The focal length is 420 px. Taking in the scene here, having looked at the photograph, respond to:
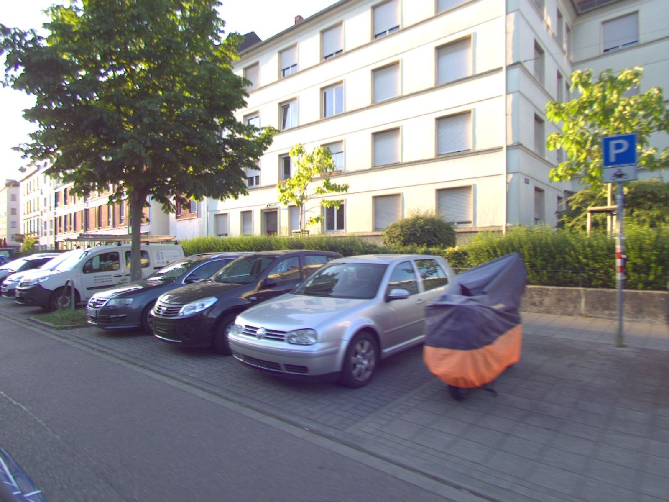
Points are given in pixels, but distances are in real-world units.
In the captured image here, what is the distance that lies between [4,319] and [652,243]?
14745mm

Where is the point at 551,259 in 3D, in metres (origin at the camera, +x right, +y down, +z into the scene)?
(4.60, 0.17, 8.89)

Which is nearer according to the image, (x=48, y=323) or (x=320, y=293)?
(x=320, y=293)

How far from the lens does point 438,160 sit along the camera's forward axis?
17940 mm

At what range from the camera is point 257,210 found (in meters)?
26.0

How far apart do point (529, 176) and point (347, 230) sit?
11377 mm

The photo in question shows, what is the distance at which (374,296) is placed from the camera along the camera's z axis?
4969 millimetres

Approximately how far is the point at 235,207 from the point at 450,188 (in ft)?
49.2

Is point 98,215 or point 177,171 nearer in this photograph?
point 177,171

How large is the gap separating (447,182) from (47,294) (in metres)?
14.7

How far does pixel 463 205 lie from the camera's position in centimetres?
1743

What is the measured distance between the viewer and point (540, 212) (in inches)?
730

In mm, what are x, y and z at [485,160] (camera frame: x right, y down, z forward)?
(5992, -3496, 16651)

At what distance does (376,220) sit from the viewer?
20271 mm

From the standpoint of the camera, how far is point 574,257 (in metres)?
8.59

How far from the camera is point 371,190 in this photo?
20297 mm

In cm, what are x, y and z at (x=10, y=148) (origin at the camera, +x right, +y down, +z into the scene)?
(-770, -237, 980)

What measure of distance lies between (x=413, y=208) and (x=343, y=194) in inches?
164

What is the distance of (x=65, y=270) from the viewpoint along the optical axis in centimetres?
1149

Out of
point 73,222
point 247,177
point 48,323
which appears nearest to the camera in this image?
point 48,323

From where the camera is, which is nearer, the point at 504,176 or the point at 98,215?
the point at 504,176

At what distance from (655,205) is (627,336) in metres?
9.25

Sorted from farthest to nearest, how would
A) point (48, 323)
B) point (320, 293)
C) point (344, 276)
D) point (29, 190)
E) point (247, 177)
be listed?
point (29, 190), point (247, 177), point (48, 323), point (344, 276), point (320, 293)
